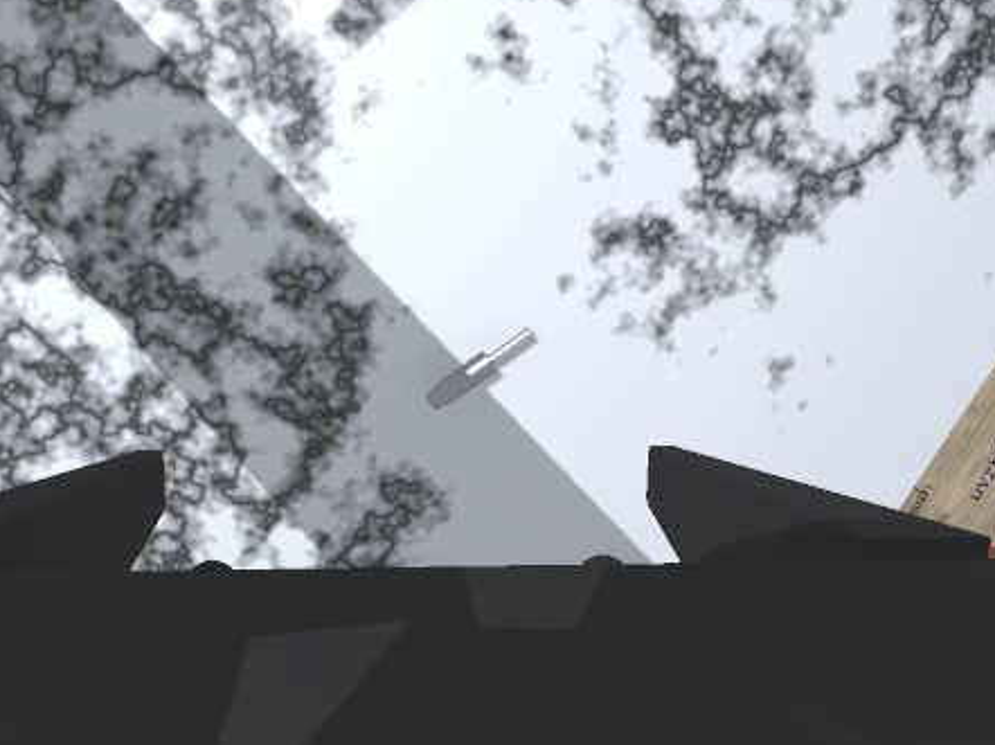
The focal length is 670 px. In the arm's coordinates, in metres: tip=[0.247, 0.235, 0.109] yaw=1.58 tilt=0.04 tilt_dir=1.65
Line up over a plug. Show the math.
Plug: pixel (473, 372)
Going straight down, the gripper lands at: (396, 350)
Offset right in the picture ≈ 0.027 m
Offset up in the picture ≈ -0.006 m
Picture right, in the arm's axes = (cos(yaw), sin(yaw)) = (cos(1.58), sin(1.58)) = (-0.009, 1.000)
Picture up, in the arm's axes = (-sin(yaw), cos(yaw)) = (-1.000, -0.009)
Move = offset right × picture right + offset up × picture up = 0.027 × (-0.009, 1.000) + (-0.006) × (-1.000, -0.009) = (0.006, 0.027) m
New position = tip + move = (0.247, 0.235) + (0.006, 0.027) = (0.253, 0.262) m
Distance to move = √(0.006² + 0.027²) = 0.028 m
Lined up before the move (within 0.02 m)? 0.028 ≥ 0.02, so no
